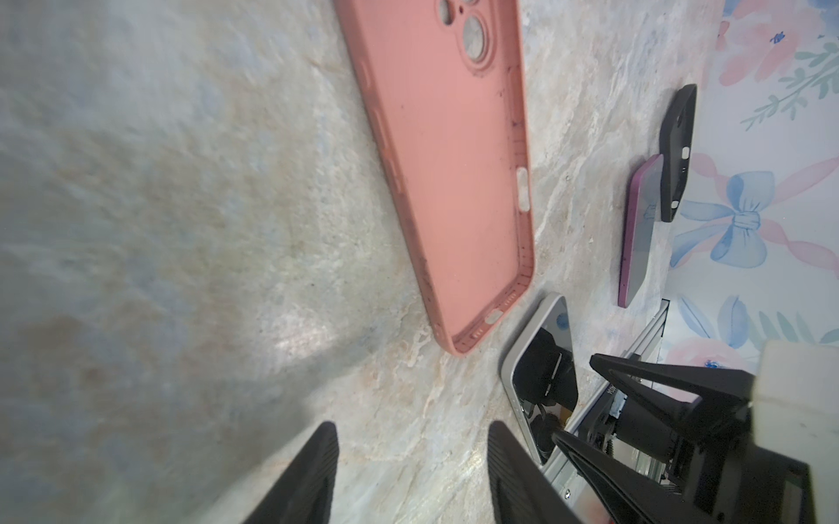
1. hey, in this photo is the pink phone case near [444, 102] on the left or right side of the purple-edged phone near [645, 186]?
left
2. If the gripper has to avoid the purple-edged phone near [645, 186], which way should it move vertically in the image, up or down?
down
